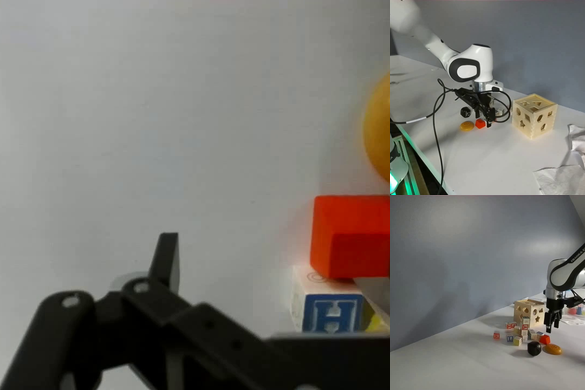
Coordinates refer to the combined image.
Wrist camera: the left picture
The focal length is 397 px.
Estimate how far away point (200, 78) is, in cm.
18.7
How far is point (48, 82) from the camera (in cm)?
18.8
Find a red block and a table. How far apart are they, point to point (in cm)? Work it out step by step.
Red block: pixel (356, 236), depth ~ 17.7 cm
Table: pixel (90, 135), depth ~ 19.6 cm
Difference across the image ~ 13.3 cm
Depth difference = 19.6 - 17.7 = 1.9 cm
Distance = sqrt(difference across the image**2 + depth difference**2) = sqrt(13.3**2 + 1.9**2) = 13.4 cm
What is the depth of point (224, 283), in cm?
22.3
